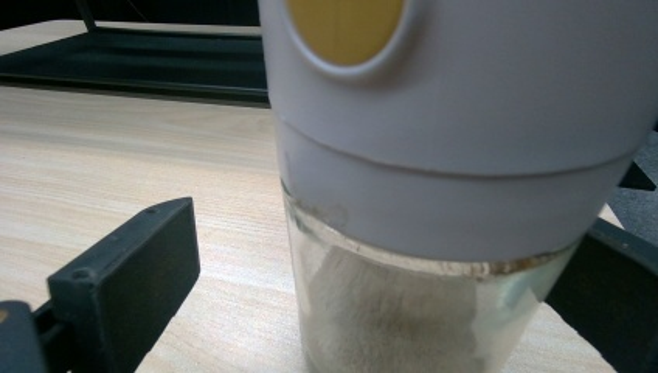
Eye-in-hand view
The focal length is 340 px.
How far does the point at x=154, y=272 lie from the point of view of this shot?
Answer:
71 millimetres
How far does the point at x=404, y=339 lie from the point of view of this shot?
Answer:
78 millimetres
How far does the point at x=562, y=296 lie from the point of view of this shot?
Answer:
77 millimetres
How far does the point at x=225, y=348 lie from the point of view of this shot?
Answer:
141 millimetres
